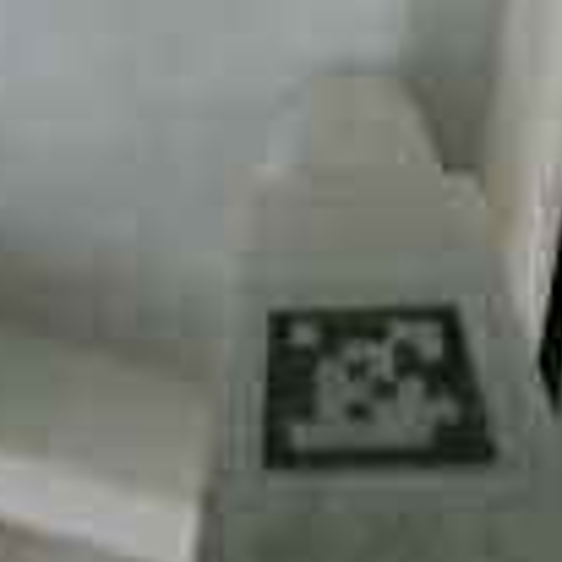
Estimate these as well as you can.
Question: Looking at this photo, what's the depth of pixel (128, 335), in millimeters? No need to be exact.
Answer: roughly 148 mm

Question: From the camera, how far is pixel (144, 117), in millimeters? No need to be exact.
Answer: roughly 141 mm

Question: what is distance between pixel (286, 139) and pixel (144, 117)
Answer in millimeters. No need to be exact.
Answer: roughly 24 mm

